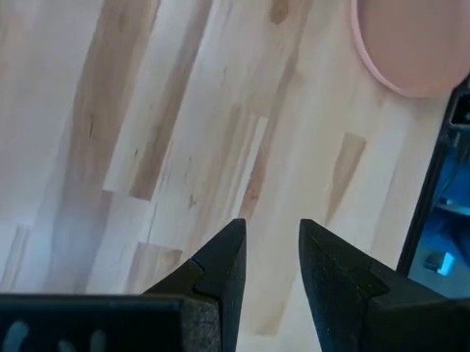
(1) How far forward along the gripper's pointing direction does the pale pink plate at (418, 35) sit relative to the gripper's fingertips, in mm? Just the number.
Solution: 317
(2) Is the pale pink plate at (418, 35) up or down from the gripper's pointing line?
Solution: up
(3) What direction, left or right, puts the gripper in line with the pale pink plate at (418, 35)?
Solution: right
